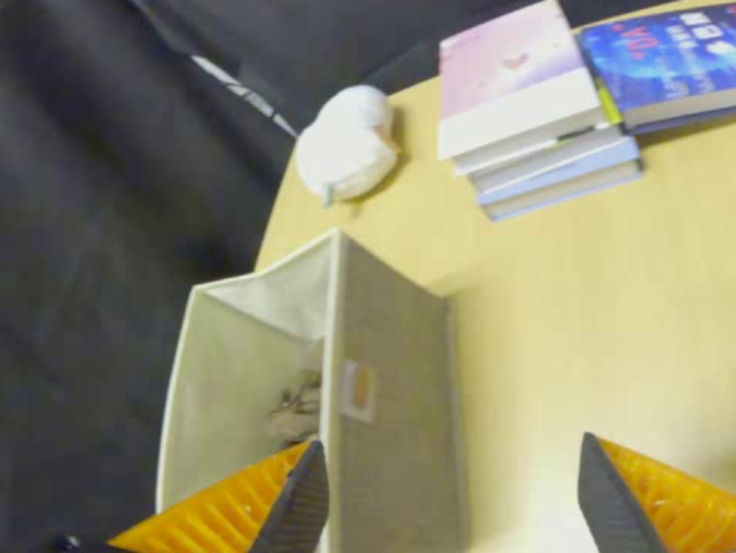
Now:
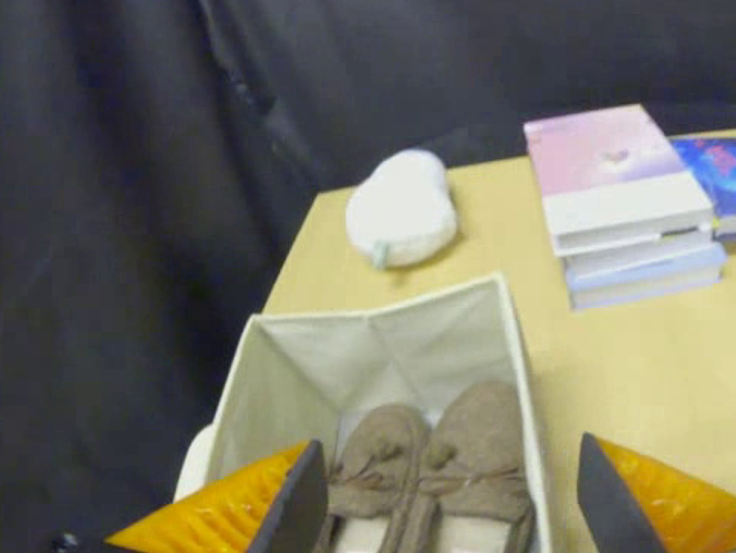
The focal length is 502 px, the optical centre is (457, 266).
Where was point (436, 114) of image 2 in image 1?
[393, 35]
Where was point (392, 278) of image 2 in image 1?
[350, 209]
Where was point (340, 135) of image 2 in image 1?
[305, 80]
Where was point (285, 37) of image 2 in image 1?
[223, 9]
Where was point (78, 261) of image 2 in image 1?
[96, 257]
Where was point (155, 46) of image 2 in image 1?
[107, 58]
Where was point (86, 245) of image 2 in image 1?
[98, 243]
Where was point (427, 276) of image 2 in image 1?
[375, 204]
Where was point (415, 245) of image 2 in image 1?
[356, 180]
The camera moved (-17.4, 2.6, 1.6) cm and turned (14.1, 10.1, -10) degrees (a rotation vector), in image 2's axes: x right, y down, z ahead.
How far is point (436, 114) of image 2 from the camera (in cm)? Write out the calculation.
In image 1: (393, 35)
Lens distortion: too large to triangulate
Estimated depth ≈ 86.7 cm
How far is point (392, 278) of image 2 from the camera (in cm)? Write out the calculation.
In image 1: (350, 209)
Lens distortion: too large to triangulate
Estimated depth ≈ 62.4 cm
